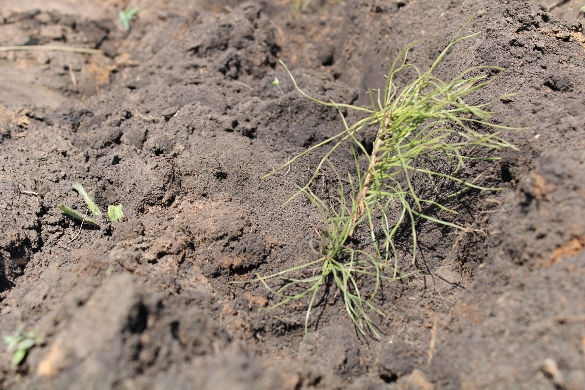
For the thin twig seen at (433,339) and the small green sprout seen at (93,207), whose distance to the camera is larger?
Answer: I think the small green sprout.
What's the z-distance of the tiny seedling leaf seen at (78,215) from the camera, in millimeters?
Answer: Approximately 219 millimeters.
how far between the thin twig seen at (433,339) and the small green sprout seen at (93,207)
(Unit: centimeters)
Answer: Approximately 18.2 centimeters.
